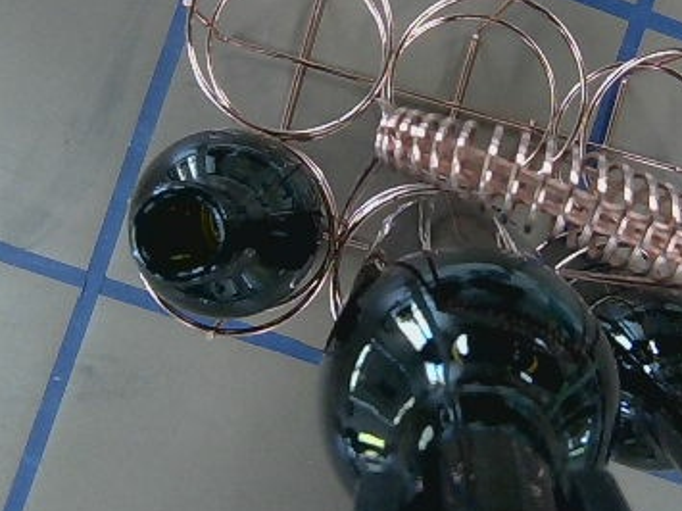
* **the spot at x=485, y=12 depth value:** 476 mm
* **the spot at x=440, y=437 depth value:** 166 mm
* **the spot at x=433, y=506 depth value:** 143 mm
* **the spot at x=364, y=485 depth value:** 157 mm
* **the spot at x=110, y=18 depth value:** 481 mm
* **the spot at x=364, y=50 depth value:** 481 mm
